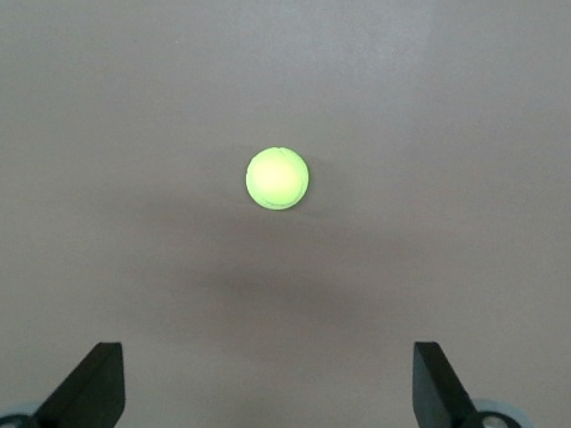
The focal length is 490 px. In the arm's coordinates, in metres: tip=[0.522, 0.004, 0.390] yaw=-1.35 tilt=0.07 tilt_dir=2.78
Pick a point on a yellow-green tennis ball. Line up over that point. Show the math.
Yellow-green tennis ball: at (278, 170)
Spot straight below the gripper: (304, 173)
Error right in the picture ≈ -0.027 m
Error up in the picture ≈ 0.005 m
Picture right, in the arm's axes = (cos(yaw), sin(yaw)) = (cos(-1.35), sin(-1.35)) = (0.219, -0.976)
Picture up, in the arm's axes = (-sin(yaw), cos(yaw)) = (0.976, 0.219)
Move = error right × picture right + error up × picture up = -0.027 × (0.219, -0.976) + 0.005 × (0.976, 0.219) = (-0.001, 0.027) m
Target = tip + move = (0.522, 0.004) + (-0.001, 0.027) = (0.521, 0.031) m
Length of the move = √((-0.001)² + 0.027²) = 0.027 m
Lined up already (within 0.02 m)? 0.027 ≥ 0.02, so no
